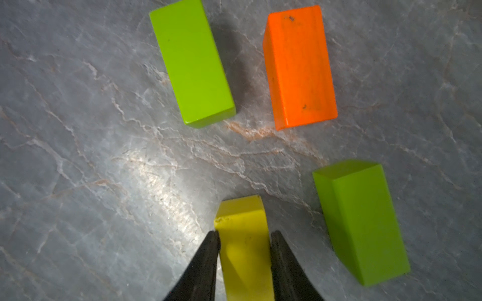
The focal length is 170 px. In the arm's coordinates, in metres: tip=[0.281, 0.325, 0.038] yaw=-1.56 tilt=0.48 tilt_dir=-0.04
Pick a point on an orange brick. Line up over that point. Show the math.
Orange brick: pixel (299, 68)
Where the gripper would land: (242, 243)
Gap right in the image: about 0.030 m
Gap up in the image: about 0.092 m
Image right, in the arm's axes = (cos(yaw), sin(yaw)) = (cos(-1.56), sin(-1.56)) = (0.011, -1.000)
Image up, in the arm's axes = (-sin(yaw), cos(yaw)) = (1.000, 0.011)
Move = gap right * image right + gap up * image up = 0.030 * (0.011, -1.000) + 0.092 * (1.000, 0.011) = (0.092, -0.029) m
Target = tip + move = (0.281, 0.325) + (0.092, -0.029) = (0.373, 0.296) m
Length of the move = sqrt(0.092^2 + (-0.029)^2) = 0.096 m
Lined up before the move (within 0.02 m)? 0.096 >= 0.02, so no
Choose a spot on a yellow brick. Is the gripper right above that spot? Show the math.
Yellow brick: pixel (241, 211)
Where the gripper would land: (242, 243)
Gap right in the image: about -0.001 m
Gap up in the image: about 0.017 m
Image right, in the arm's axes = (cos(yaw), sin(yaw)) = (cos(-1.56), sin(-1.56)) = (0.011, -1.000)
Image up, in the arm's axes = (-sin(yaw), cos(yaw)) = (1.000, 0.011)
Move = gap right * image right + gap up * image up = -0.001 * (0.011, -1.000) + 0.017 * (1.000, 0.011) = (0.017, 0.001) m
Target = tip + move = (0.281, 0.325) + (0.017, 0.001) = (0.298, 0.326) m
Length of the move = sqrt(0.017^2 + 0.001^2) = 0.017 m
Lined up (within 0.02 m)? 0.017 < 0.02, so yes
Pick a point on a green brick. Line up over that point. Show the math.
Green brick: pixel (192, 65)
Where the gripper would land: (242, 243)
Gap right in the image: about -0.028 m
Gap up in the image: about 0.091 m
Image right, in the arm's axes = (cos(yaw), sin(yaw)) = (cos(-1.56), sin(-1.56)) = (0.011, -1.000)
Image up, in the arm's axes = (-sin(yaw), cos(yaw)) = (1.000, 0.011)
Move = gap right * image right + gap up * image up = -0.028 * (0.011, -1.000) + 0.091 * (1.000, 0.011) = (0.091, 0.029) m
Target = tip + move = (0.281, 0.325) + (0.091, 0.029) = (0.372, 0.354) m
Length of the move = sqrt(0.091^2 + 0.029^2) = 0.096 m
Lined up before the move (within 0.02 m)? 0.096 >= 0.02, so no
